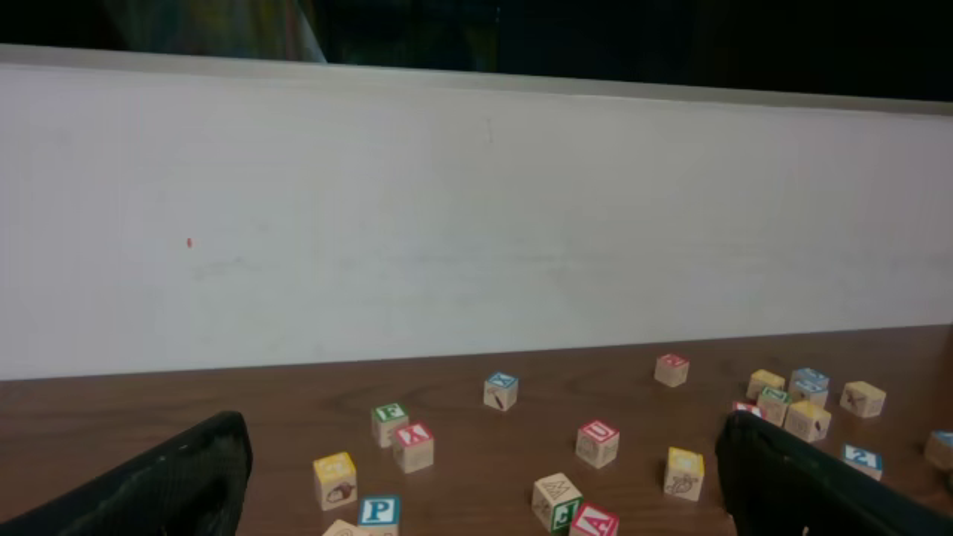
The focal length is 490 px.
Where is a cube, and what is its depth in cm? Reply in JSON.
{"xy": [335, 471], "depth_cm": 41.1}
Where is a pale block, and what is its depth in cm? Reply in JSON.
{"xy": [411, 436], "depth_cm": 46.0}
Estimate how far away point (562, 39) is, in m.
0.641
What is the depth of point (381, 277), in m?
0.634
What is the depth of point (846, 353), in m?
0.744
